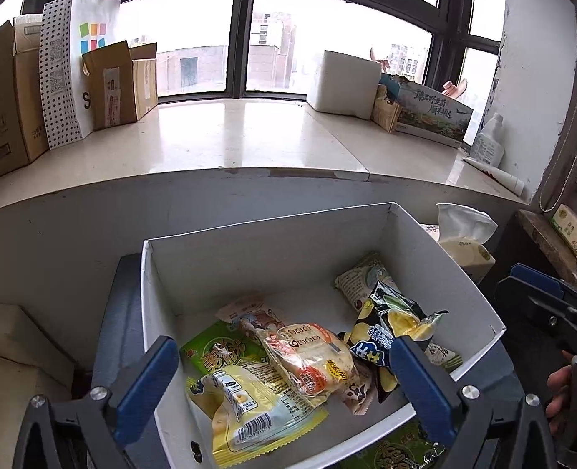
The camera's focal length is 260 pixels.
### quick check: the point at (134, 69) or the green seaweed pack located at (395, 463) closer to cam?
green seaweed pack located at (395, 463)

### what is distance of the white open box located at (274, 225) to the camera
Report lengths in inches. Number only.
9.8

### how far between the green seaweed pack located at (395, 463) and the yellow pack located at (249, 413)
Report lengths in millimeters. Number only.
161

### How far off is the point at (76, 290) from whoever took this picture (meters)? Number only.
0.361

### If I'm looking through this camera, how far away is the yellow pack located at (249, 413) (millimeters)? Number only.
137

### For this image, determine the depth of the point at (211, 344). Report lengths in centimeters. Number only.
24.0

